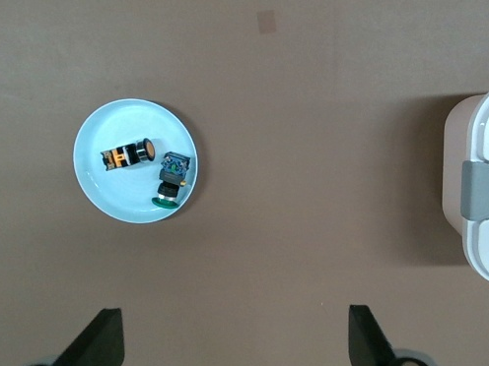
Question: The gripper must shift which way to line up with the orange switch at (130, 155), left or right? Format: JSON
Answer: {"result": "left"}

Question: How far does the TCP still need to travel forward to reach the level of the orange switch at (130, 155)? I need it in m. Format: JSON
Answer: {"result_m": 0.378}

